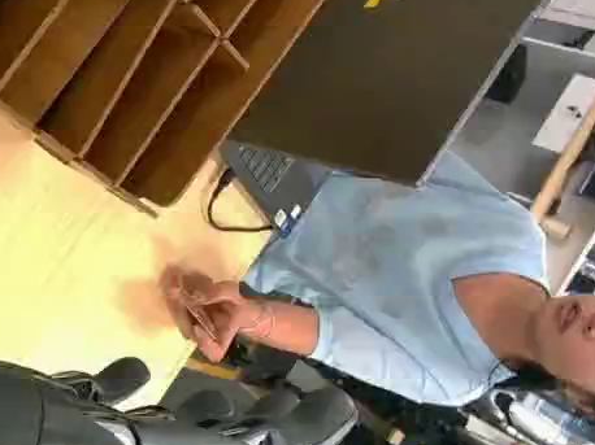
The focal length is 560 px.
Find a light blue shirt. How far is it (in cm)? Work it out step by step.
Pixel: (377, 251)
Edges: (342, 370), (487, 183)
Span in the image = sqrt((487 - 342)**2 + (370 - 183)**2) = 237 px
Physical span ~ 40.4 cm
Depth = focal length * physical span / span in the image = 560 * 40.4 / 237 = 95.5 cm
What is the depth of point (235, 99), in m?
0.326
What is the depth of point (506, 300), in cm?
86.5
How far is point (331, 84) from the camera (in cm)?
42.6
